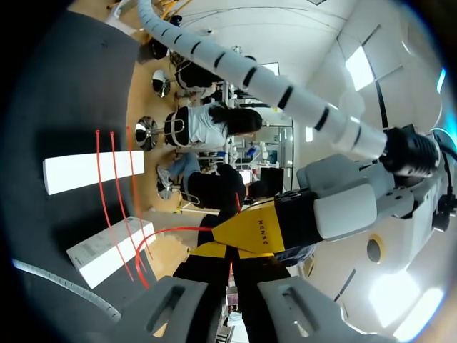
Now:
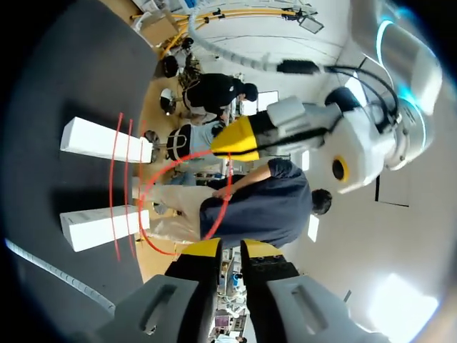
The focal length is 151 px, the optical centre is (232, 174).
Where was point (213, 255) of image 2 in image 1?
on the gripper
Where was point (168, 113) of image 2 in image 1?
[162, 95]
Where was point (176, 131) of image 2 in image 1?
[172, 115]
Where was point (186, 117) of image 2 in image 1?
[182, 96]
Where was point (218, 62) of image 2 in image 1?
[211, 36]
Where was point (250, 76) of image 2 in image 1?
[247, 49]
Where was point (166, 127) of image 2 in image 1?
[162, 109]
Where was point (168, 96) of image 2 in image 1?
[160, 78]
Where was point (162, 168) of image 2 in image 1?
[162, 153]
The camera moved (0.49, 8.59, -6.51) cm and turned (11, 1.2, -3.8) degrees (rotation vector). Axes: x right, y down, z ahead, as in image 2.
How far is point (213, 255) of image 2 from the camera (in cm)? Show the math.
In image 1: it moves with the camera, so can't triangulate
Estimated depth: about 7.5 cm
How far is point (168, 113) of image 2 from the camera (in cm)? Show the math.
In image 1: (162, 95)
Lens distortion: too large to triangulate
Estimated depth: about 174.6 cm
